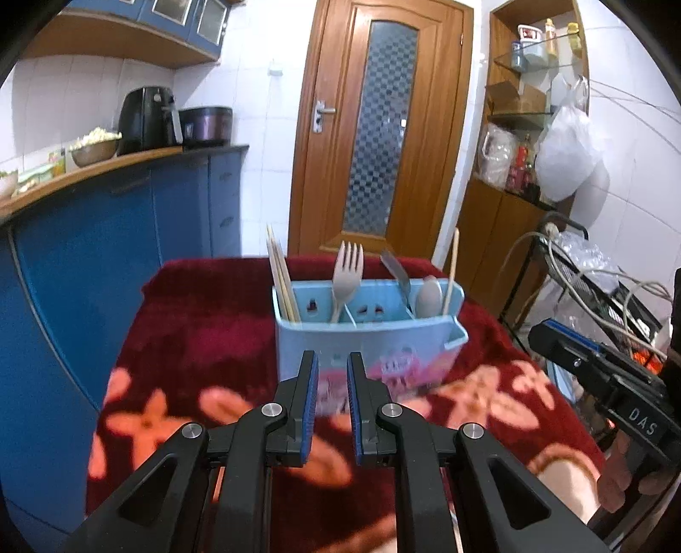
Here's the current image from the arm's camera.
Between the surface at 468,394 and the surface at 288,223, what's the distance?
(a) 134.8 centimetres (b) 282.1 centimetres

a

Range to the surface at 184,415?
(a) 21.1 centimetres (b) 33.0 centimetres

a

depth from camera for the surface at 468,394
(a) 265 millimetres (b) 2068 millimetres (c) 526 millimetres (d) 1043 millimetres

a

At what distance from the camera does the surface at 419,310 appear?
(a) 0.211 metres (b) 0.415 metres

a

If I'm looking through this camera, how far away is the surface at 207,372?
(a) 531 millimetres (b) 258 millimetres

b

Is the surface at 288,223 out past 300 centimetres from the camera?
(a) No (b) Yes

a

